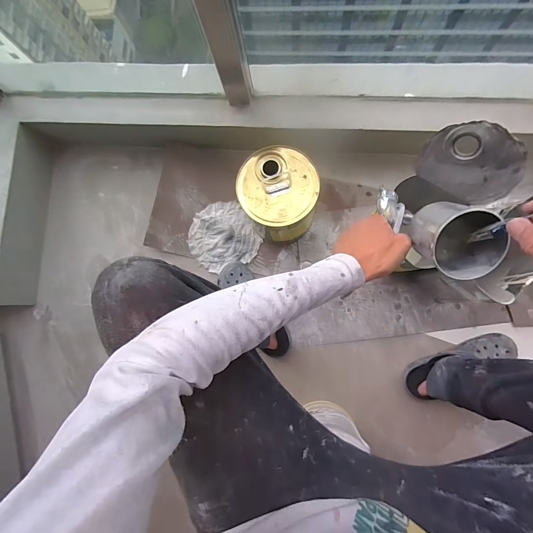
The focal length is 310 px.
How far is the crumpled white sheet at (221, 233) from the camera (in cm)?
78.9
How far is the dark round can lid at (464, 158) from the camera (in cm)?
49.8
